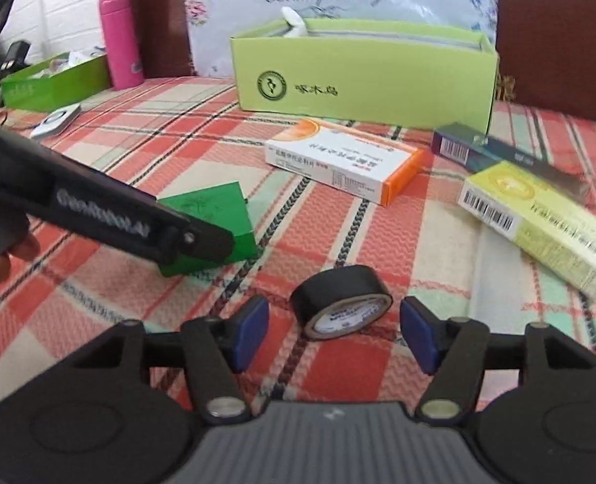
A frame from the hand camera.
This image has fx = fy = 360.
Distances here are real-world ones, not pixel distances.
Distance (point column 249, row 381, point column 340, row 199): 15 centimeters
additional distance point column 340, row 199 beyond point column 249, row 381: 10 centimeters
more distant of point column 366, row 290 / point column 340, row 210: point column 340, row 210
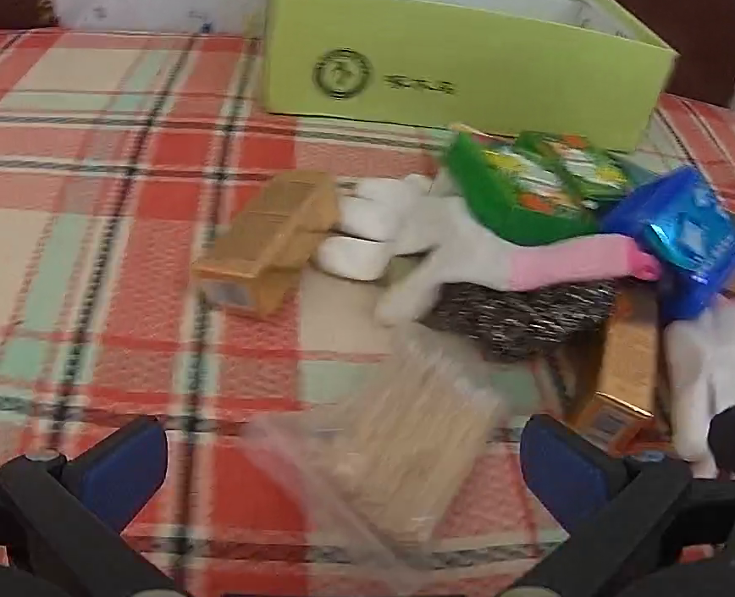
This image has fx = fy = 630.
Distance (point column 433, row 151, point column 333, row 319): 16 centimeters
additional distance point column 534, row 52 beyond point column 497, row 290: 12 centimeters
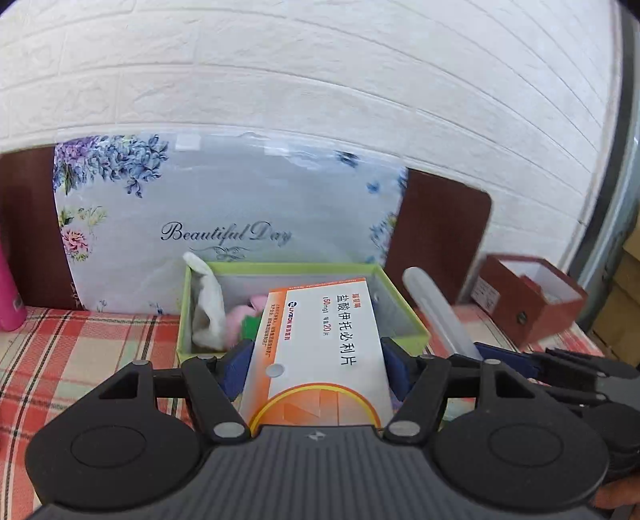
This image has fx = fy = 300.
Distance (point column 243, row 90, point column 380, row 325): 37 centimeters
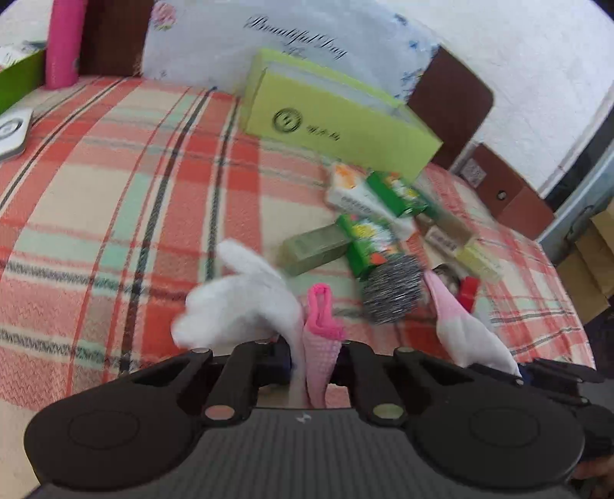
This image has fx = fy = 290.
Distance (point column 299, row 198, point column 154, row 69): 36 centimeters
